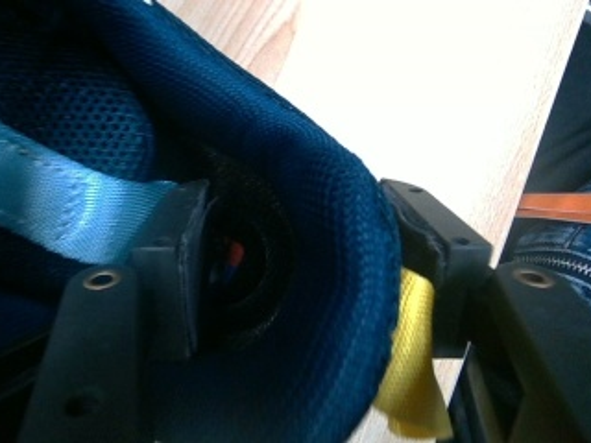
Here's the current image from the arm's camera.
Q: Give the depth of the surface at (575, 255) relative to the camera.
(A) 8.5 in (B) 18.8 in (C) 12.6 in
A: A
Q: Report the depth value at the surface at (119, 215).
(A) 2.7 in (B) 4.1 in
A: B
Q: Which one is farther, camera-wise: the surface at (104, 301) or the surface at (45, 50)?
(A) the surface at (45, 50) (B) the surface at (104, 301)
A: A
